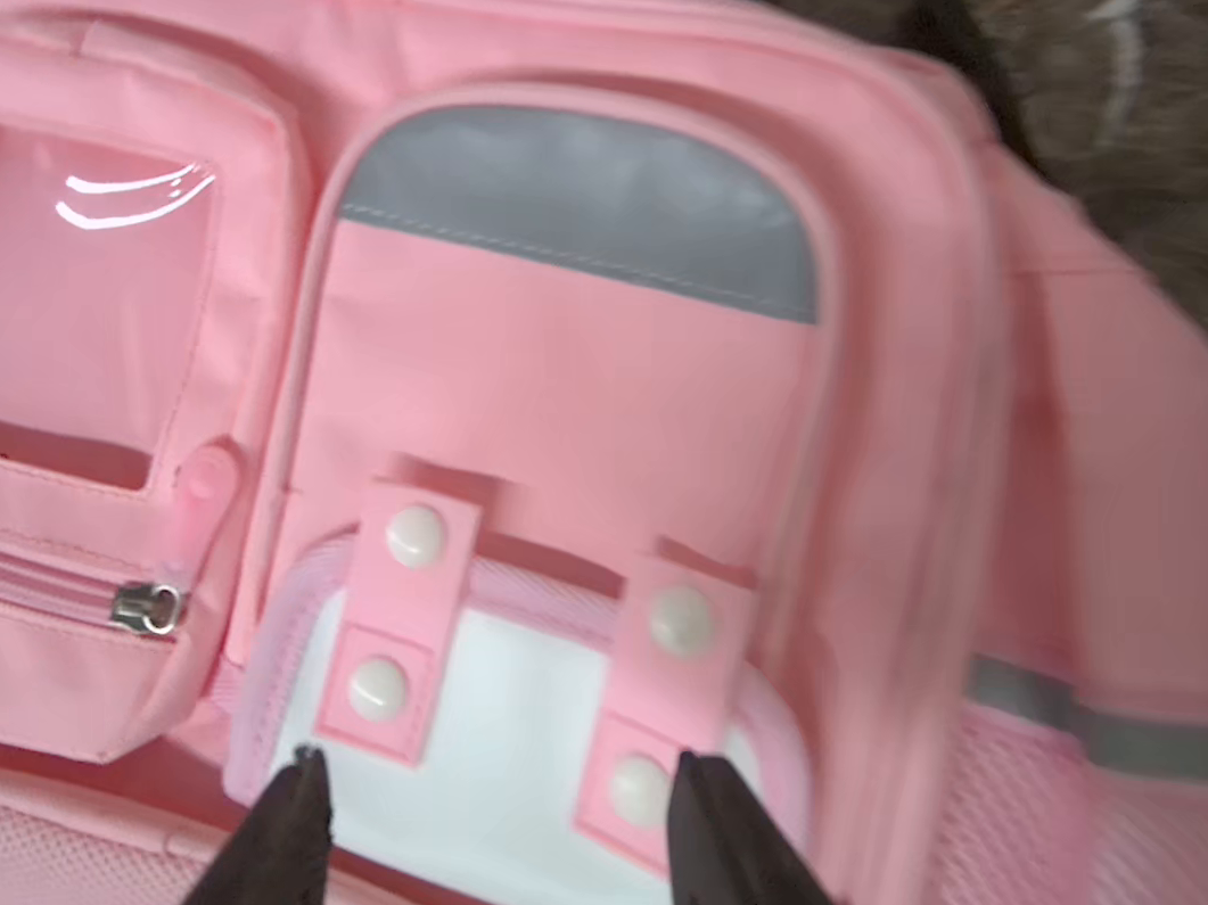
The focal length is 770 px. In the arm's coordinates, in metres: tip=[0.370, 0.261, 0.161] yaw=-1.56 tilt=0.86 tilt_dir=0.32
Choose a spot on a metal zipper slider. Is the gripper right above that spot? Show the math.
Metal zipper slider: pixel (145, 603)
Going straight down, the gripper lands at: (614, 747)
Error right in the picture ≈ -0.103 m
Error up in the picture ≈ 0.026 m
Picture right, in the arm's axes = (cos(yaw), sin(yaw)) = (cos(-1.56), sin(-1.56)) = (0.011, -1.000)
Picture up, in the arm's axes = (-sin(yaw), cos(yaw)) = (1.000, 0.011)
Move = error right * picture right + error up * picture up = -0.103 * (0.011, -1.000) + 0.026 * (1.000, 0.011) = (0.025, 0.103) m
Goal = tip + move = (0.370, 0.261) + (0.025, 0.103) = (0.395, 0.364) m
Distance to move = sqrt(0.025^2 + 0.103^2) = 0.106 m
Lined up (within 0.02 m)? 0.106 >= 0.02, so no
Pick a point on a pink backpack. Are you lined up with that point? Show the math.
Pink backpack: pixel (486, 376)
Going straight down, the gripper lands at: (614, 747)
Error right in the picture ≈ -0.021 m
Error up in the picture ≈ 0.070 m
Picture right, in the arm's axes = (cos(yaw), sin(yaw)) = (cos(-1.56), sin(-1.56)) = (0.011, -1.000)
Picture up, in the arm's axes = (-sin(yaw), cos(yaw)) = (1.000, 0.011)
Move = error right * picture right + error up * picture up = -0.021 * (0.011, -1.000) + 0.070 * (1.000, 0.011) = (0.070, 0.022) m
Goal = tip + move = (0.370, 0.261) + (0.070, 0.022) = (0.440, 0.283) m
Distance to move = sqrt(0.070^2 + 0.022^2) = 0.073 m
Lined up (within 0.02 m)? 0.073 >= 0.02, so no
